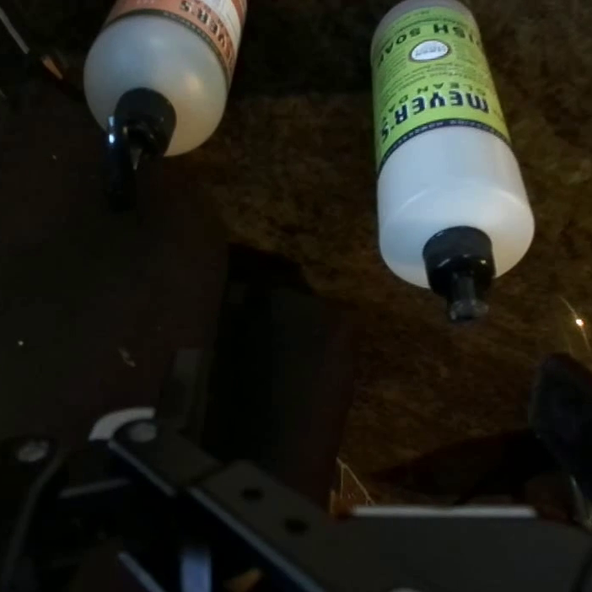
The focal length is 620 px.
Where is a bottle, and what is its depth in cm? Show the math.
Position in the image: (456, 216)
Endpoints: (377, 163), (513, 156)
Apparent span = sqrt((513 - 377)^2 + (163 - 156)^2) = 136 px
Physical span: about 5.7 cm
Distance from the camera = focal length * physical span / apparent span = 620 * 5.7 / 136 = 26.0 cm
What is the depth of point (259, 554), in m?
0.080
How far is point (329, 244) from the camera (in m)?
0.505
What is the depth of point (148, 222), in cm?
34.2
